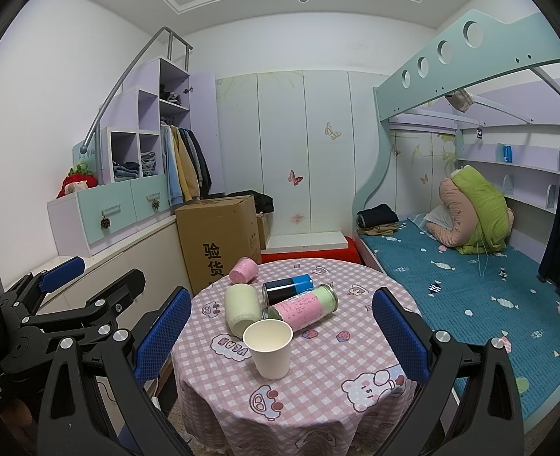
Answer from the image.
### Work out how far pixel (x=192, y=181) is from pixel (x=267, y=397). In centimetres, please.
Going straight from pixel (x=192, y=181) to pixel (x=267, y=397) covers 146.4 centimetres.

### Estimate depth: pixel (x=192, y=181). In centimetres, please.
Pixel (x=192, y=181) lies at roughly 147.4 centimetres from the camera.

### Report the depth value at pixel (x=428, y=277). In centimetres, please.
From where the picture was taken, pixel (x=428, y=277) is about 98.0 centimetres away.

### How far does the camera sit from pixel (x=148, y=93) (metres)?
The depth of pixel (x=148, y=93) is 1.092 metres.

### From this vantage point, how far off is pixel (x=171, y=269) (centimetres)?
Looking through the camera, pixel (x=171, y=269) is about 121.8 centimetres away.

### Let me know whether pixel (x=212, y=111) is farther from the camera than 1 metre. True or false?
true

